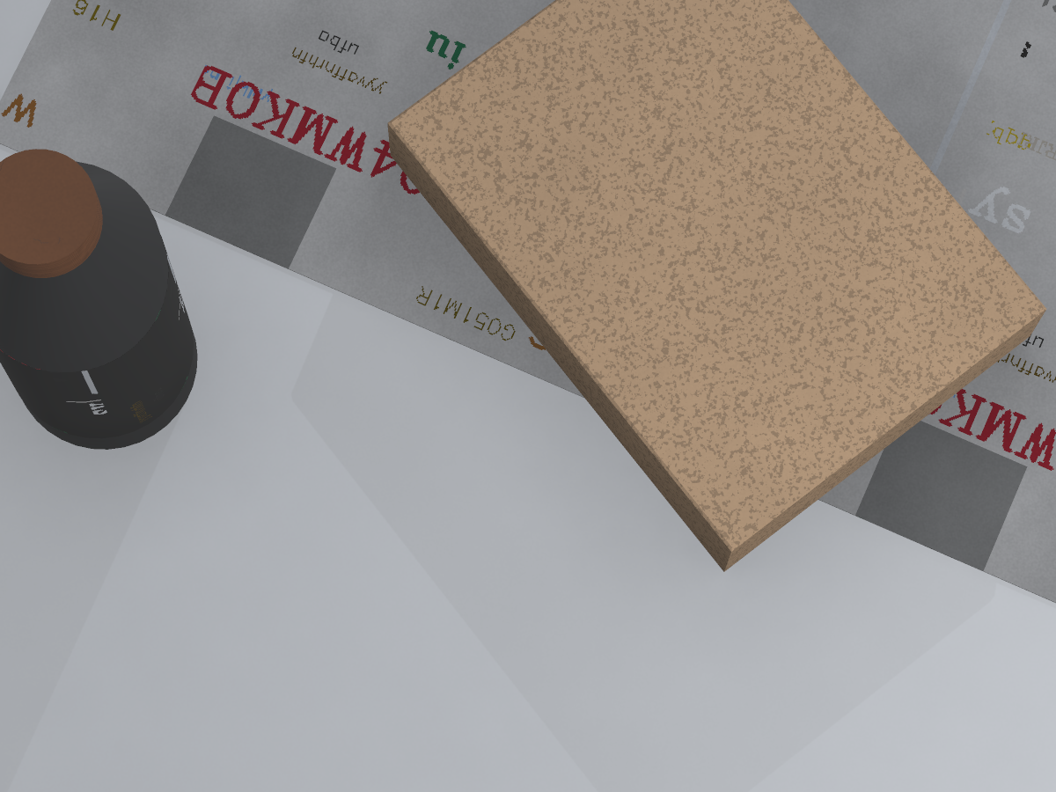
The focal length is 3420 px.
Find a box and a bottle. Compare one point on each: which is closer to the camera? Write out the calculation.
Box: pixel (715, 245), depth: about 98.1 cm
Bottle: pixel (89, 304), depth: about 88.0 cm
Depths: 88.0 < 98.1
Closer: bottle
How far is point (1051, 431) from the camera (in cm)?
100.3
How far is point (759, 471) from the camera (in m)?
0.966
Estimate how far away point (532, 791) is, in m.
0.978
